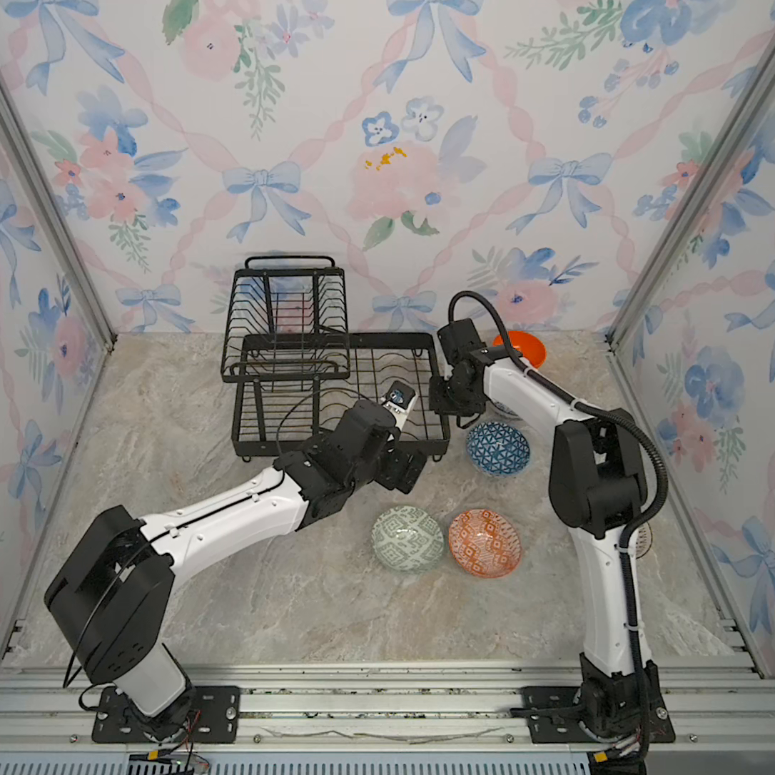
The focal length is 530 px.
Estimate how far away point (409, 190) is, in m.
0.993
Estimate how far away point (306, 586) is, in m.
0.874
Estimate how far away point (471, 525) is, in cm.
91.1
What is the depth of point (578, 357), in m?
1.188
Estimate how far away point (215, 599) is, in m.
0.864
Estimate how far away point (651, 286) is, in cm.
110.0
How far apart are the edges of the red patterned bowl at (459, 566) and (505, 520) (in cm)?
10.8
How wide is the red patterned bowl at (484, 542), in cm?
12.1
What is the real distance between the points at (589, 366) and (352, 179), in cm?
65.8
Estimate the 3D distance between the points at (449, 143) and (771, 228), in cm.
51.8
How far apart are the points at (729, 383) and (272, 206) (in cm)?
87.4
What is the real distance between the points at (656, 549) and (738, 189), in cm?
62.4
